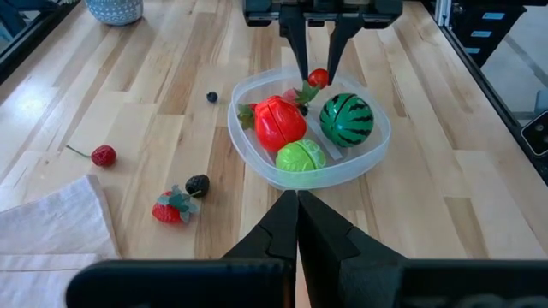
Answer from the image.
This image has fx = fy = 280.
In pixel coordinates where y counts downward from the top row, which of the blackberry or the blueberry has the smaller y value?
the blueberry
If this photo were mirrored left-to-right, would the cherry near (104, 154) then appear to the right of the blackberry?
yes
In the camera's image, would moving the blueberry straight to the left head it toward the cherry near (104, 154)?
yes
Which side of the image centre is crowded by the strawberry near (171, 208), left or right?
left
